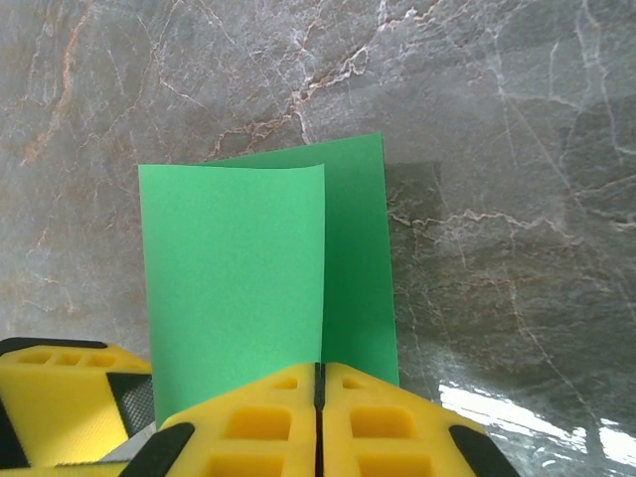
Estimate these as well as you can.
The depth of the surface at <455, 335> minus the depth of the surface at <568, 151> comes out to 20 millimeters.
The surface at <401, 325> sits deeper in the scene than the surface at <314, 408>, by 38 millimeters.
The segment joining the surface at <390, 41> and the surface at <455, 335> has a length of 75 millimeters.
The depth of the surface at <390, 41> is 96 millimeters.
